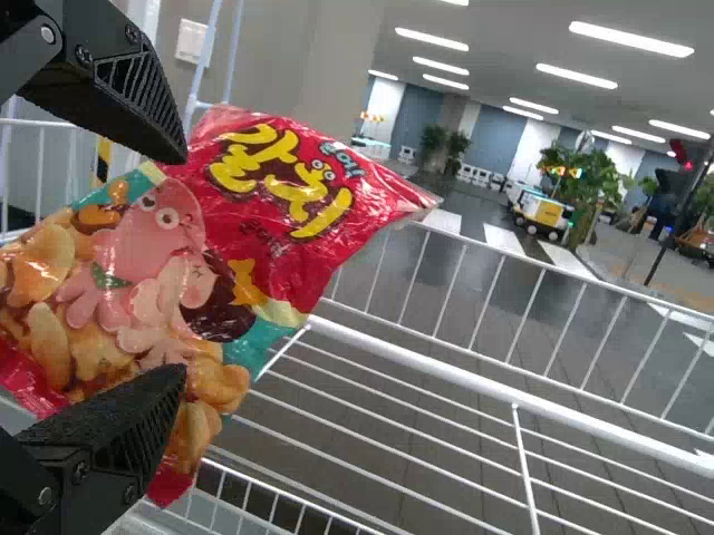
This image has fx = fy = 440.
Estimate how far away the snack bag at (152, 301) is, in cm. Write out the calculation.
True size ≈ 18.1 cm
Edge pixels: (58, 409), (305, 127)
Size in the image = √((305 − 58)² + (409 − 127)²) = 375 px
Distance from the camera = focal length × true size / size in the image = 440 × 18.1 / 375 = 21.2 cm
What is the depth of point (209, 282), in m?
0.207
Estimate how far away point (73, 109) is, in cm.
13.9
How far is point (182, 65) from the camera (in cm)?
139.4
